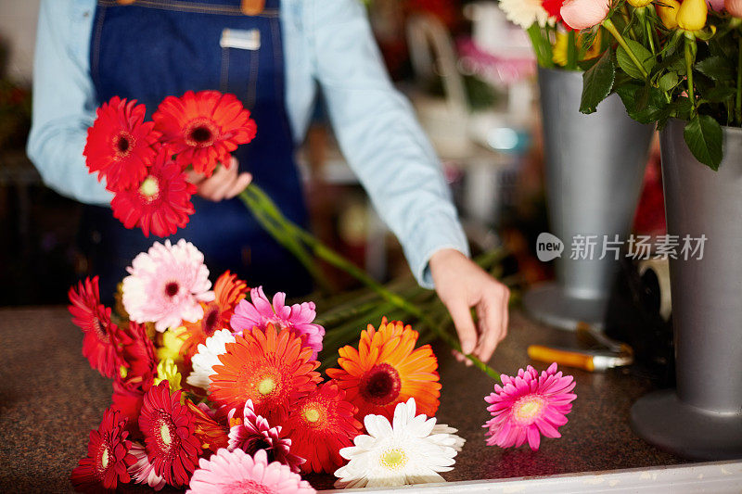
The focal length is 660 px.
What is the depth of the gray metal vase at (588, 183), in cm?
81.1
